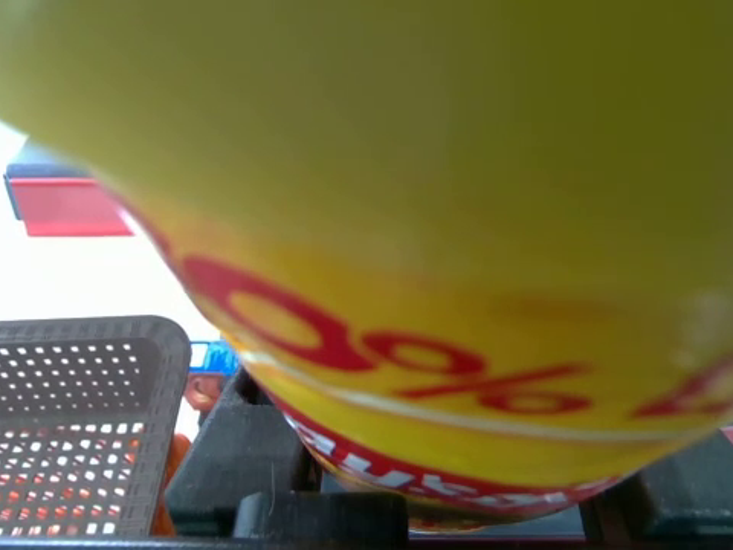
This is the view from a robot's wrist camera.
| the grey basket located at (x=45, y=397) depth (from camera) | 329 millimeters |
| the point at (x=90, y=200) observed depth | 335 millimeters |
| the point at (x=67, y=329) distance from viewpoint | 305 millimeters |
| the point at (x=14, y=462) depth | 327 millimeters |
| the point at (x=145, y=382) camera distance | 317 millimeters |
| est. distance the point at (x=145, y=382) to the grey basket located at (x=45, y=397) | 70 millimeters |
